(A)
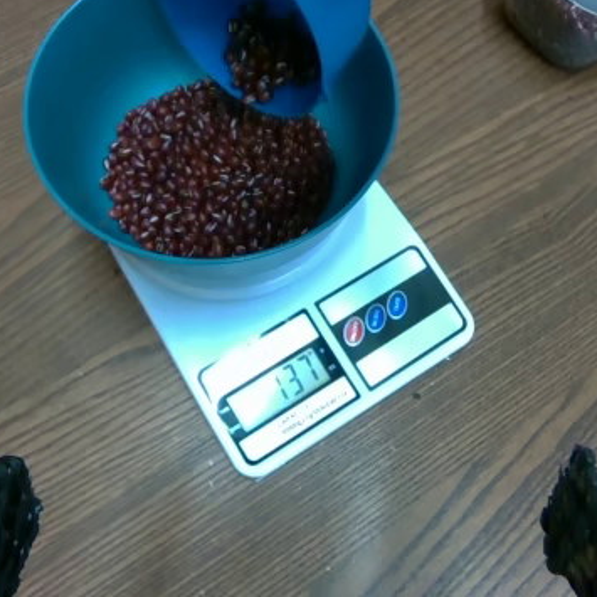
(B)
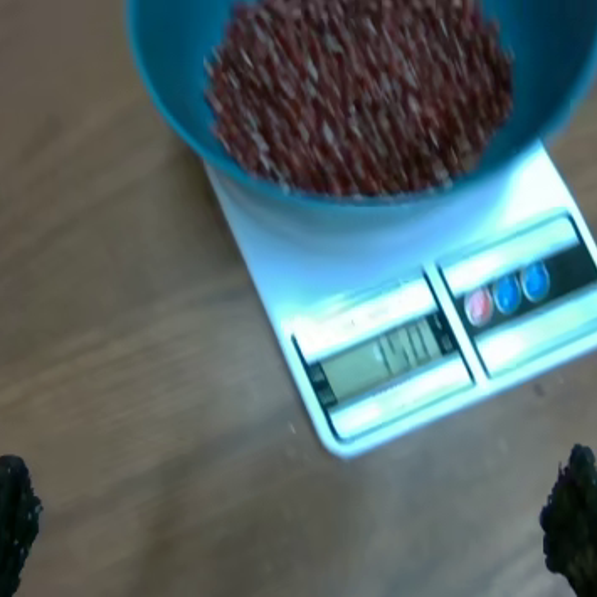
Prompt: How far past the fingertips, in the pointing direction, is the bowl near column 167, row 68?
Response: about 15.7 cm

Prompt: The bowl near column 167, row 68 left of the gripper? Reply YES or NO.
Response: YES

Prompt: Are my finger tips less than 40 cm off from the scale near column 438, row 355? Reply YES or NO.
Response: YES

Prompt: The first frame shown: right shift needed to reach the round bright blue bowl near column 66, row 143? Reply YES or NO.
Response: NO

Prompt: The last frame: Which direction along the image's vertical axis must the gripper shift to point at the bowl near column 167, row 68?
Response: up

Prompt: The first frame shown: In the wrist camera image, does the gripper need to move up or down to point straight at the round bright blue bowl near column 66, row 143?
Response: up

